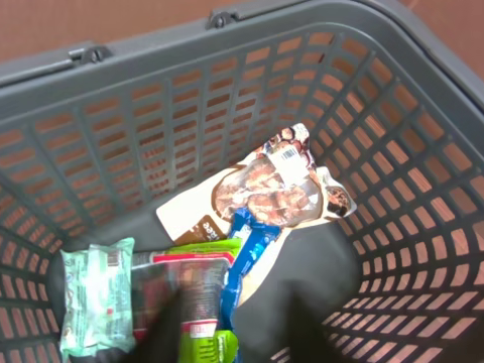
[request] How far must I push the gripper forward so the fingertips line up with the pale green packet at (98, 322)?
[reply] ~6.7in
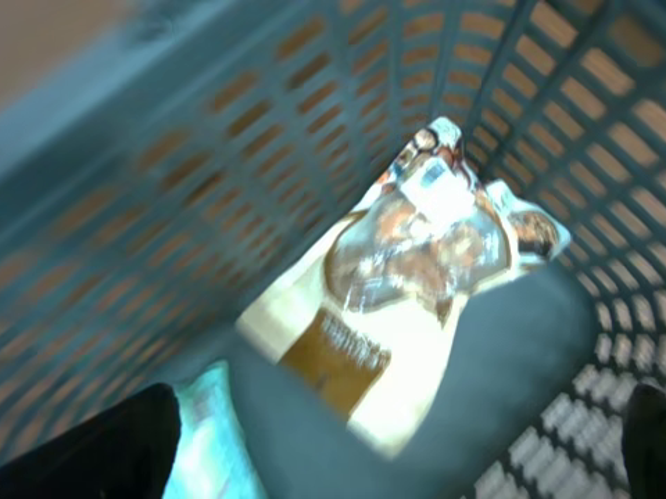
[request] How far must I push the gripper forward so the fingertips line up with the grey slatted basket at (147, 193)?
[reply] ~4.0in
